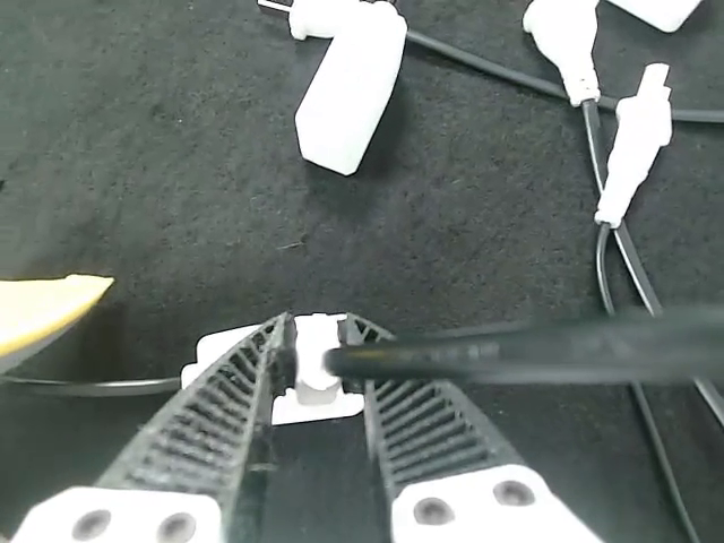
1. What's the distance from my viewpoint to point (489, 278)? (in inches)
6.7 in.
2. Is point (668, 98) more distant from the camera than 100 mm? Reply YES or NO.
YES.
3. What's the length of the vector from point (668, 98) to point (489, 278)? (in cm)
8.9 cm.
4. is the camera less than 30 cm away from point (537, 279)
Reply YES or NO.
YES.
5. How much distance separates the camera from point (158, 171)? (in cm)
19.1 cm.
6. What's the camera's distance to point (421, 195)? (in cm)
17.9 cm.
